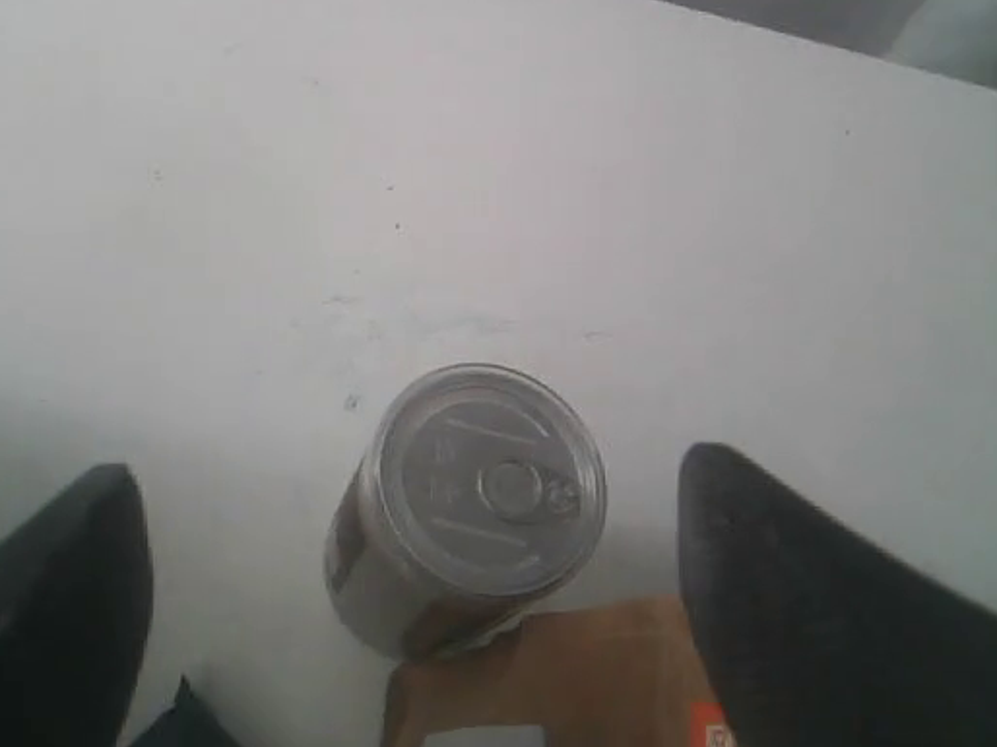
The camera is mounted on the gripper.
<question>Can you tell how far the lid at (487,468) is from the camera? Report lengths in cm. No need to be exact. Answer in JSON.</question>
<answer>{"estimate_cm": 30}</answer>
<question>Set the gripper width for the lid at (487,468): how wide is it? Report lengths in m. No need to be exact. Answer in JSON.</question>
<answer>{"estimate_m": 0.07}</answer>
